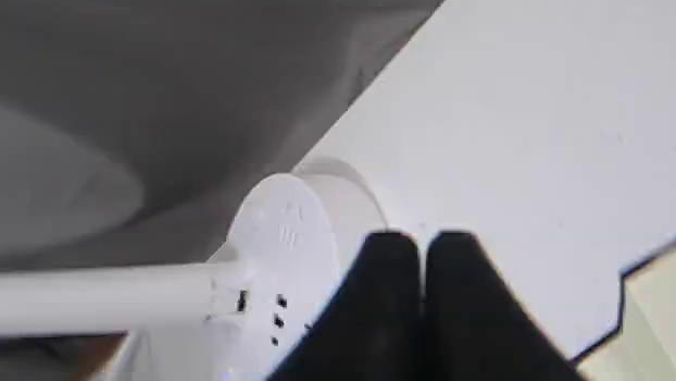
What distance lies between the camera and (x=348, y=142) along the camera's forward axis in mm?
558

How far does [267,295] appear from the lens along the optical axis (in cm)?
54.1

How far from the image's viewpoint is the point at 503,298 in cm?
9.7

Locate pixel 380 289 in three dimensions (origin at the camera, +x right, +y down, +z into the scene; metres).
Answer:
(0.004, 0.010, 0.098)

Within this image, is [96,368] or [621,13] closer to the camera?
[621,13]

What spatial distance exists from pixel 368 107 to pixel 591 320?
20.9cm

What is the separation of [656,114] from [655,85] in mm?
11

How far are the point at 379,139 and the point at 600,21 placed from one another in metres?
0.166

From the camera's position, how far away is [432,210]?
1.570 feet

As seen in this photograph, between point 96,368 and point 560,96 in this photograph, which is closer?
point 560,96

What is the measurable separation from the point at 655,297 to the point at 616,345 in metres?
0.025

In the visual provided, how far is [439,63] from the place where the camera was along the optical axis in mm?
490

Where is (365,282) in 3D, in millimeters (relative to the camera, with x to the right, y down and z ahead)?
(3, 9, 100)

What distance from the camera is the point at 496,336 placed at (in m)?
0.088

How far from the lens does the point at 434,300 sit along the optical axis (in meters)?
0.097

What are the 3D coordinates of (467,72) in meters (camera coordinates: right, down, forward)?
(0.063, -0.057, 0.468)

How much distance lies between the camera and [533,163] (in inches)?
16.53

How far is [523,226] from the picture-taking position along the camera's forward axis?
42.0 cm

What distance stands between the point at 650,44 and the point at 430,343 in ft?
0.992
